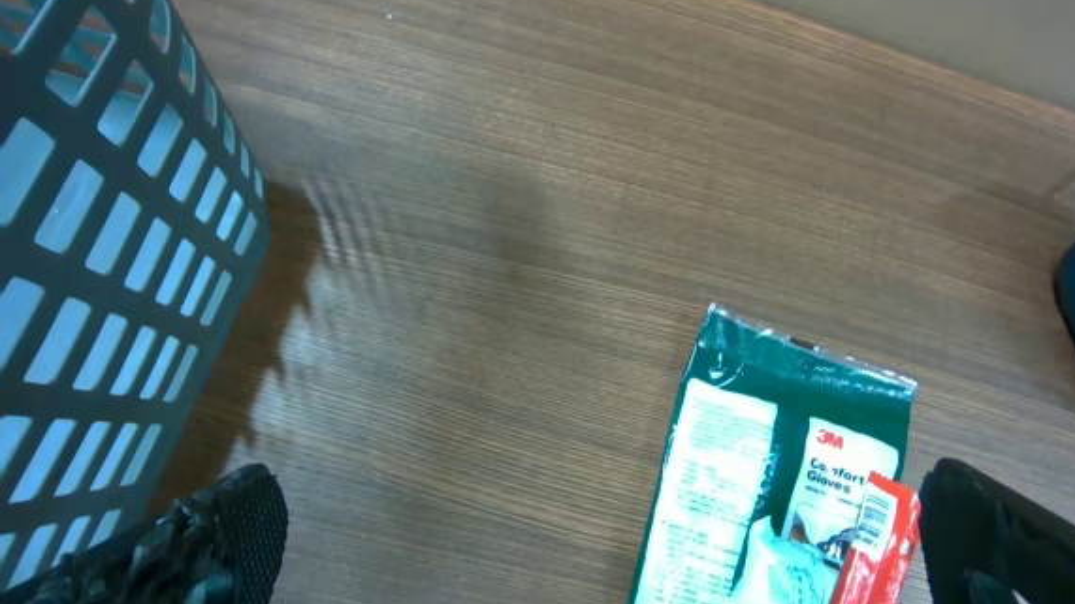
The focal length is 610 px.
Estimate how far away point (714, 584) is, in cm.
31.2
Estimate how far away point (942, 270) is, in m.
0.400
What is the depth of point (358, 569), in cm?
30.4
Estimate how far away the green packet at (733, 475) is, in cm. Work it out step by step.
True size ≈ 11.3 cm
Edge pixels: (664, 459), (862, 506)
Size in pixels = √((862 − 664)² + (506 − 459)²) = 204 px
Distance = focal length × true size / size in pixels = 610 × 11.3 / 204 = 33.8 cm
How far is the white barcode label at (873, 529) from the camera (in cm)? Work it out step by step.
True size ≈ 3.4 cm
Edge pixels: (868, 554), (882, 492)
Size in pixels = √((882 − 868)² + (554 − 492)²) = 64 px
Distance = focal length × true size / size in pixels = 610 × 3.4 / 64 = 32.4 cm
